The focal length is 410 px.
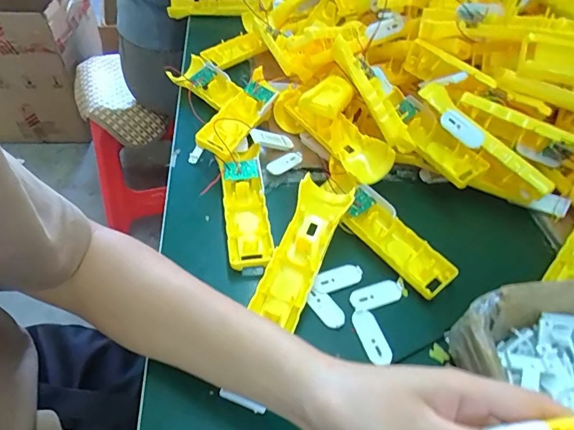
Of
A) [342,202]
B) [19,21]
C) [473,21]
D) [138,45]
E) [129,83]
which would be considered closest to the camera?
[342,202]

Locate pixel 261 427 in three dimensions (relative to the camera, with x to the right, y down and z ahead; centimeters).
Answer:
(-1.9, 15.2, 29.3)

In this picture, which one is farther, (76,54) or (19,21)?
(76,54)

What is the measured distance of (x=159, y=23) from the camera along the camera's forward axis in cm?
84.0

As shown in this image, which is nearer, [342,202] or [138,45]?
[342,202]

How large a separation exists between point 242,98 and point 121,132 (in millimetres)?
636

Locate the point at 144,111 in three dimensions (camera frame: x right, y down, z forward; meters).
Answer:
(-0.364, -0.265, 1.031)

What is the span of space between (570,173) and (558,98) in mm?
81

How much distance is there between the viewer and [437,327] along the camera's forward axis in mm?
359

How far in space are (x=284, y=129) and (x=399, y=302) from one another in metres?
0.262

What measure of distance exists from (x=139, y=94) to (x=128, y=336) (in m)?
0.841

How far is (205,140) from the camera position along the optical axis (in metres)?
0.448

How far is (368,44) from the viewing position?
502 mm

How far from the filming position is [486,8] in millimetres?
477

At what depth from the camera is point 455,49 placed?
49.1 cm

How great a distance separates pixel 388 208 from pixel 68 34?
1.437 meters

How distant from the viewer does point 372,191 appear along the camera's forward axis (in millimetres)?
426

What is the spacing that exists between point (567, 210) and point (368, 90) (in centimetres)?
24.3

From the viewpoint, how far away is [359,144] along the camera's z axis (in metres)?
0.459

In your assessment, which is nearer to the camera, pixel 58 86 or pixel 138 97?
pixel 138 97

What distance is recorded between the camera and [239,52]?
642mm

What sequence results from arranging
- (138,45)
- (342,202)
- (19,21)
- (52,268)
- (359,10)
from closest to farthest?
(52,268)
(342,202)
(359,10)
(138,45)
(19,21)

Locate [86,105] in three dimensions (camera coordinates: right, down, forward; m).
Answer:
(-0.520, -0.285, 1.040)
